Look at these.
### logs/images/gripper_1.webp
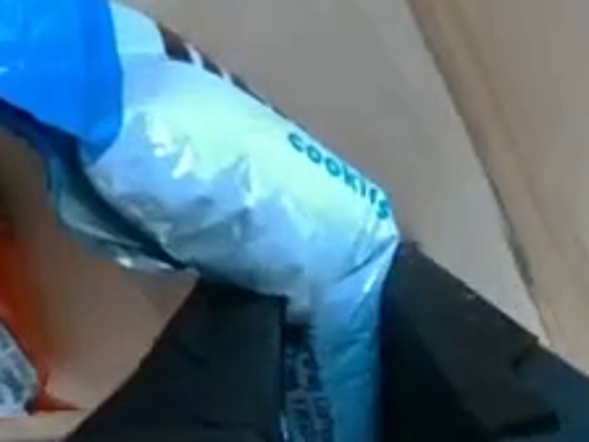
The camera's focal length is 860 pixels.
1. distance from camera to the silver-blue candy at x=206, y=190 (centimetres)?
8.0 cm
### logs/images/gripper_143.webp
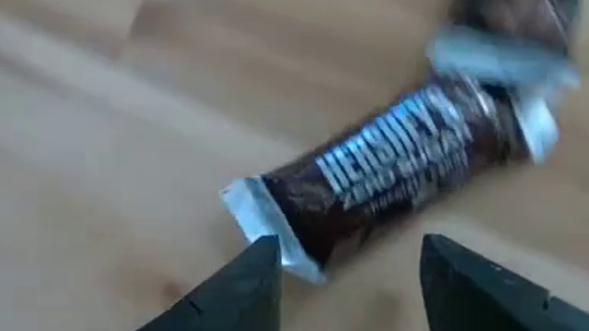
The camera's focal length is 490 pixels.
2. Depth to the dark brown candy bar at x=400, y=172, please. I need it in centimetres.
11.2 cm
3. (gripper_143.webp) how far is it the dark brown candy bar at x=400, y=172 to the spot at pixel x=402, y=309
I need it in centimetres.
3.5 cm
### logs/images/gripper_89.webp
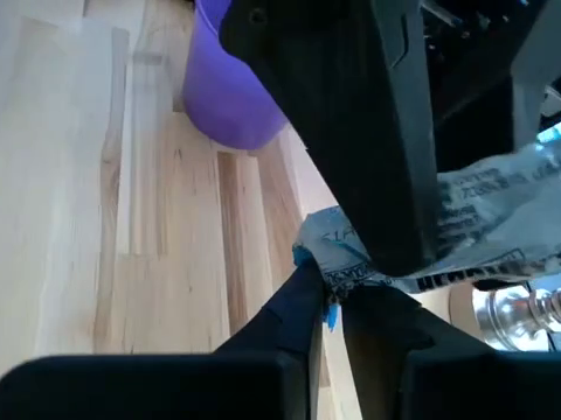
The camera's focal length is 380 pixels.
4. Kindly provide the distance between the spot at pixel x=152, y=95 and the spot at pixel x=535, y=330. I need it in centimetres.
47.2 cm
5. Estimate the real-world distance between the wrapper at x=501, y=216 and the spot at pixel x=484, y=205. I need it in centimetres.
0.4 cm
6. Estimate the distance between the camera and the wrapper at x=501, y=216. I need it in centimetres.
8.0 cm
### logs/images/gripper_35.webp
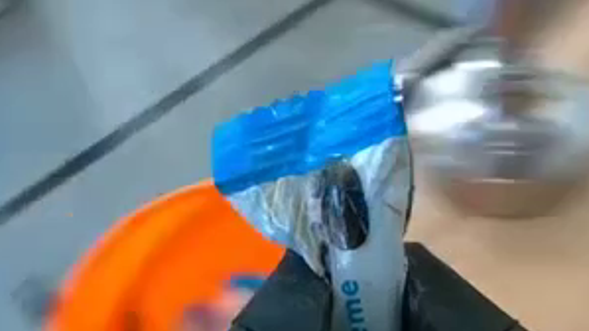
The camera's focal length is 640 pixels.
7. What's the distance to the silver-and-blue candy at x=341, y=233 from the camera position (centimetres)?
8.9 cm
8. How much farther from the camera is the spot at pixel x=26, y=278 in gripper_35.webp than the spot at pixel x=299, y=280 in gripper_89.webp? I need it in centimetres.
162.5 cm
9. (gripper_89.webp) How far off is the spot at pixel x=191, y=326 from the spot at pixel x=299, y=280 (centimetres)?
23.5 cm
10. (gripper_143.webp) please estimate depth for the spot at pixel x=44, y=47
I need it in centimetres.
13.7 cm
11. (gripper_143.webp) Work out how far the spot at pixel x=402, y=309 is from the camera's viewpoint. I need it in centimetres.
12.0 cm
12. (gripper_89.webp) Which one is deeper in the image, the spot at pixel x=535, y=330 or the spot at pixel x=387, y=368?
the spot at pixel x=535, y=330
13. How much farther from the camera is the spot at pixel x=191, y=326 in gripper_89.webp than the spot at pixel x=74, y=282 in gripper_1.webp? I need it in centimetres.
19.3 cm
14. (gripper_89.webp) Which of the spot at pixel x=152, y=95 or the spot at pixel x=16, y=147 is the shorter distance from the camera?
the spot at pixel x=16, y=147
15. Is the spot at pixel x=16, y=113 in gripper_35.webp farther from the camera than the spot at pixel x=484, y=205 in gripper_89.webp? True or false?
true
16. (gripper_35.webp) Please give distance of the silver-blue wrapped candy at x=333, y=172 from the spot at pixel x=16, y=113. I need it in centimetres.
242.1 cm
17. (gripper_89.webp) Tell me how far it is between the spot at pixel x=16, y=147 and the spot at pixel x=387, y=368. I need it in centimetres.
33.4 cm
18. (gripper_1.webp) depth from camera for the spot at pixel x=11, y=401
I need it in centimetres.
9.7 cm
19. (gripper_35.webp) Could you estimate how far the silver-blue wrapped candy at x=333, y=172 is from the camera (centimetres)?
9.0 cm
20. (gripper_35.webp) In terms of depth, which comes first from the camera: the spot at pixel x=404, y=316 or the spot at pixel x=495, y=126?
the spot at pixel x=404, y=316
